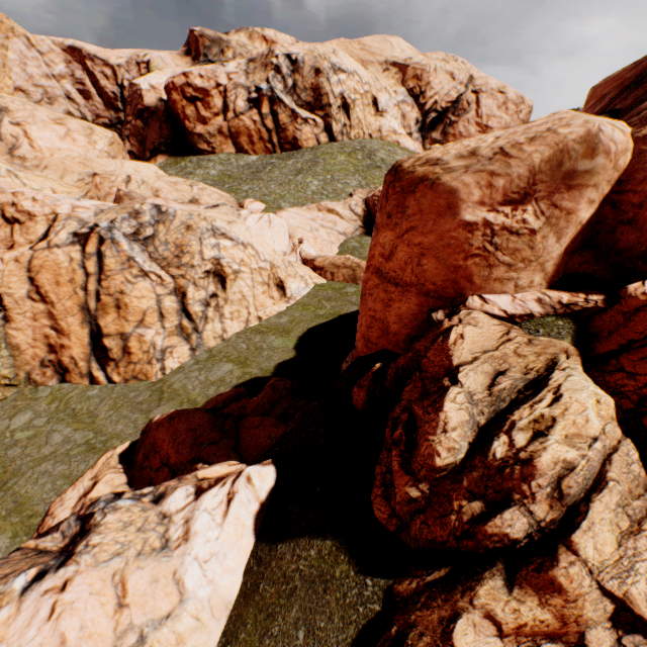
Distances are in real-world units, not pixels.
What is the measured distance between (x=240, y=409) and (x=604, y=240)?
38.3 ft

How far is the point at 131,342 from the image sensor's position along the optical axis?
16.0 metres

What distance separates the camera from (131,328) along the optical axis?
16.0 m

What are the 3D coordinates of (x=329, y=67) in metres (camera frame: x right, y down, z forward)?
(0.86, -39.71, 50.12)

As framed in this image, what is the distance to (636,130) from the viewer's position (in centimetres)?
561

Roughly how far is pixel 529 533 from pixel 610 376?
7.97ft

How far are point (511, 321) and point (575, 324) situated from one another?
2.89ft

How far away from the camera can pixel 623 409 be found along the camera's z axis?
4.27 m

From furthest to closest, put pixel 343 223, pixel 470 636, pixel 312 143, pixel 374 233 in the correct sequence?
pixel 312 143, pixel 343 223, pixel 374 233, pixel 470 636

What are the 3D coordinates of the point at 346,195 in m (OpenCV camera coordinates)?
(2.71, -15.24, 38.56)

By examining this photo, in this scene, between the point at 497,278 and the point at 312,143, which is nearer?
the point at 497,278

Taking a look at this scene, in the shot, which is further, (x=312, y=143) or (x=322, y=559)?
(x=312, y=143)

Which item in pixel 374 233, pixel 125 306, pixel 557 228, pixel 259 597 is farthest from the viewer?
pixel 125 306

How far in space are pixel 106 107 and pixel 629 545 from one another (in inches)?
3392

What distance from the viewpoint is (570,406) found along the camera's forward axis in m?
3.84

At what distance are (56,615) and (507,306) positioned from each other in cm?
763

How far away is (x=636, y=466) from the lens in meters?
3.94

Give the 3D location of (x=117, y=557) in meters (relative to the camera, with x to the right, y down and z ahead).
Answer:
(-3.00, 3.41, 4.71)

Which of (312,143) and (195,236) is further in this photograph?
(312,143)

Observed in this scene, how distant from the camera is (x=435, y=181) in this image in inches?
218

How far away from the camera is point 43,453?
12.7 metres

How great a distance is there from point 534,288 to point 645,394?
2056mm

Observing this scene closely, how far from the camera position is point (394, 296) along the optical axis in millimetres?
6441
